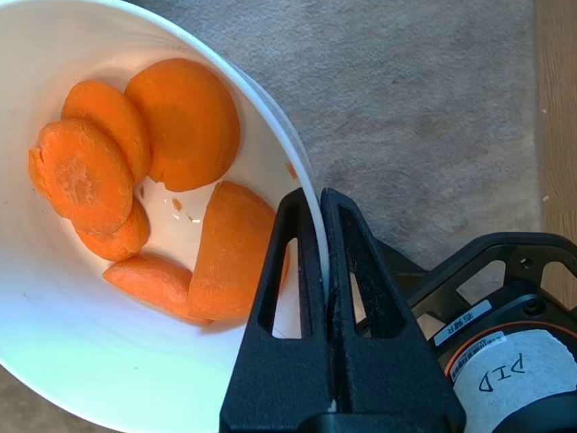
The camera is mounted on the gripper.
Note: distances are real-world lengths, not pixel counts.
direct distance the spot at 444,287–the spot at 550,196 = 642 millimetres
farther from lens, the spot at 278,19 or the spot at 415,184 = The spot at 415,184
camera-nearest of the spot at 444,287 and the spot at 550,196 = The spot at 444,287
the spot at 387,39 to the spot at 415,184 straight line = 254 millimetres
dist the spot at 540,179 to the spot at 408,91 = 298 millimetres
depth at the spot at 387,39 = 695 millimetres
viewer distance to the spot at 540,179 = 787 millimetres
